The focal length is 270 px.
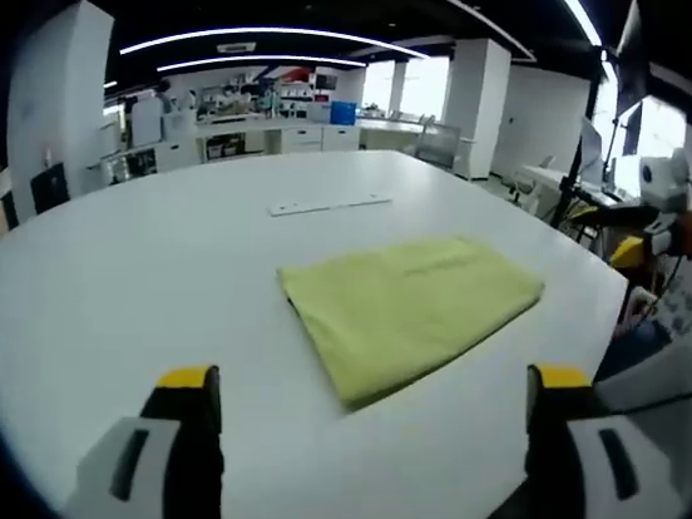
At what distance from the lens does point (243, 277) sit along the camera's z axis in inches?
13.94

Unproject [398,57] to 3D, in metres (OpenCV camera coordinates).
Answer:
(1.107, -4.839, 4.872)

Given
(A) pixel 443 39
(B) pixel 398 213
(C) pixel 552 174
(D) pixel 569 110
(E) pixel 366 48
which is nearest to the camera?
(B) pixel 398 213

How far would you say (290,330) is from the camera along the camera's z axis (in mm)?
283

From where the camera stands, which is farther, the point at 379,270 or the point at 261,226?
the point at 261,226

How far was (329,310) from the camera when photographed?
309 millimetres

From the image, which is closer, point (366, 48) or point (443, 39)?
point (443, 39)

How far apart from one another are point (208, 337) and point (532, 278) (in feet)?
1.65

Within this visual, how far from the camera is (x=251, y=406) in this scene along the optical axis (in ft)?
0.66

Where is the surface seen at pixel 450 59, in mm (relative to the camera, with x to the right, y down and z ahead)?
(1953, -3983, 3823)

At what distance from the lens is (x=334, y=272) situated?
14.55 inches

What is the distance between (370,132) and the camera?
276.8 cm

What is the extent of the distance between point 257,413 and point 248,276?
204mm

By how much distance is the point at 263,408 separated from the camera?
0.20 meters

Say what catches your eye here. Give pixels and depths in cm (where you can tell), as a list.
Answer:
- folded yellow-green garment (409,309): 31.9 cm
- flat strip (331,204): 58.5 cm
- white table (112,277)

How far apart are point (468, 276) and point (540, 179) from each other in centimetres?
207.3

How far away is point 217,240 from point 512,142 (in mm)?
5163

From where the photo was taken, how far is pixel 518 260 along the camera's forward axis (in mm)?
442
